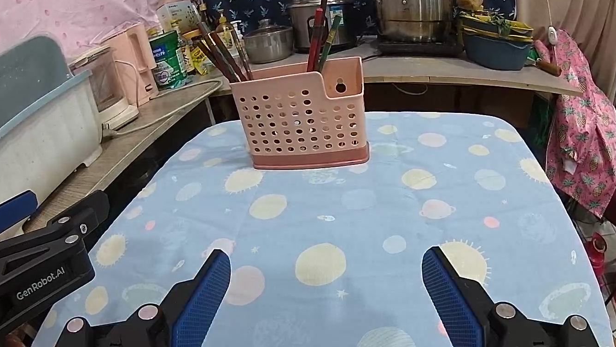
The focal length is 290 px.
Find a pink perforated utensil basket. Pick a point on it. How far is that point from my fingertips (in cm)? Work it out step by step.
Where the fingertips would meet: at (328, 257), depth ≈ 12.9 cm
Pink perforated utensil basket: at (300, 119), depth ≈ 38.9 cm
Forward = object depth - fingertip depth = 38.9 - 12.9 = 26.0 cm
Right of the fingertips ≈ -3.7 cm
Down from the fingertips ≈ -11.8 cm
Distance = sqrt(forward^2 + right^2 + down^2) = sqrt(26.0^2 + (-3.7)^2 + (-11.8)^2) = 28.8 cm
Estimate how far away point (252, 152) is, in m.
0.443
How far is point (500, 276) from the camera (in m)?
0.230
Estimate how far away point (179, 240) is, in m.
0.334
